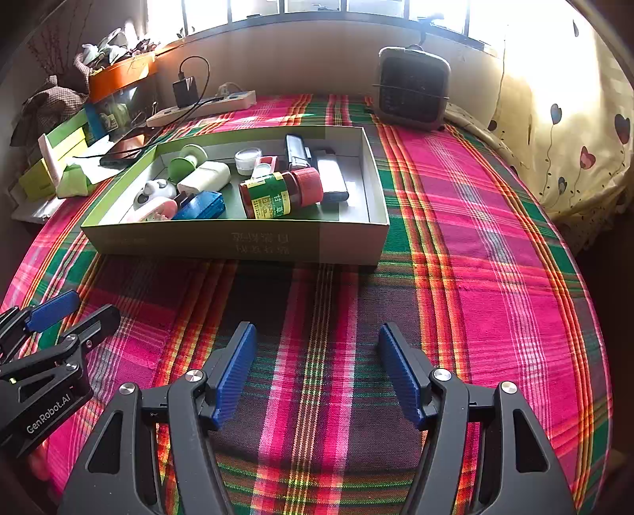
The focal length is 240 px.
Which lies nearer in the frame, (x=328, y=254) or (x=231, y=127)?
(x=328, y=254)

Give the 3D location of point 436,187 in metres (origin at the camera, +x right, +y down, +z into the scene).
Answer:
(0.118, -0.076, 0.209)

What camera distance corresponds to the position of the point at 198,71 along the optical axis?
0.432m

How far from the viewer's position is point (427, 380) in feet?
0.227

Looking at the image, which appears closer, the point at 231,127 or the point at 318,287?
the point at 318,287

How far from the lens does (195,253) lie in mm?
149

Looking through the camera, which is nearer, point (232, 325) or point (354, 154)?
point (232, 325)

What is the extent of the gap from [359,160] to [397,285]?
0.146 m

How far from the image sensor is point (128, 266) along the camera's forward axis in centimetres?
15.1

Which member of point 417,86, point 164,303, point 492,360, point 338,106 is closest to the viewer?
point 492,360

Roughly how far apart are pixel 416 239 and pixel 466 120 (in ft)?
1.301

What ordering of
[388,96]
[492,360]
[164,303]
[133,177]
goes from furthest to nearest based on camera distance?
[388,96]
[133,177]
[164,303]
[492,360]

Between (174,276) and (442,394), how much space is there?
16.4 centimetres

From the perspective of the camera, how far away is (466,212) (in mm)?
186

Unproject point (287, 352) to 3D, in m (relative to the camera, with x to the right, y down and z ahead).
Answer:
(-0.014, 0.044, 0.118)

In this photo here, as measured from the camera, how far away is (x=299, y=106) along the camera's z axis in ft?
1.247

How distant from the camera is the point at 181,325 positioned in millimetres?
125

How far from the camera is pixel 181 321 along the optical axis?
0.414ft

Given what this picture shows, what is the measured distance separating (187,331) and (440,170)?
0.281m

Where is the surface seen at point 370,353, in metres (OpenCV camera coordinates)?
(0.028, 0.045, 0.117)

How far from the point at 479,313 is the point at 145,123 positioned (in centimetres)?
79.1

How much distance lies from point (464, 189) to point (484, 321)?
155 millimetres

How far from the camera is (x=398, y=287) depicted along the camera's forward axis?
0.140 meters
